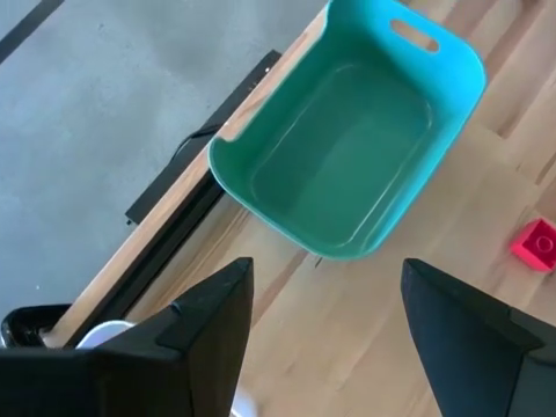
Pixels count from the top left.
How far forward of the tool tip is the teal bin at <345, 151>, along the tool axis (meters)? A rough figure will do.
In the gripper's forward direction, the gap from the tips to the teal bin at <345, 151> measures 0.25 m.

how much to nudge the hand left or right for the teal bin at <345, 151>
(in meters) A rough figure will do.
The left/right displacement of the teal bin at <345, 151> relative to the tool tip is 0.03 m to the right.

